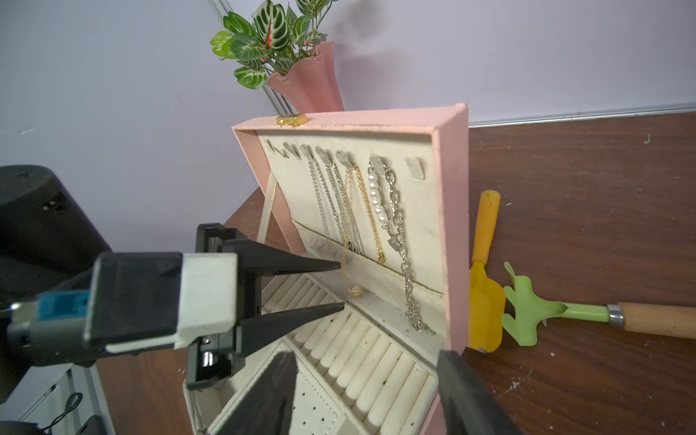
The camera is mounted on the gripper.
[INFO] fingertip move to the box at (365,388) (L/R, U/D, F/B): Right by 0.6 centimetres / down by 12.3 centimetres / forward by 6.1 centimetres.
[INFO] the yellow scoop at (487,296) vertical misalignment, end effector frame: Down by 10.7 centimetres.
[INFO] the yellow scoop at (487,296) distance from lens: 27.3 centimetres.
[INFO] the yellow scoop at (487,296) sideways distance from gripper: Right by 14.4 centimetres.
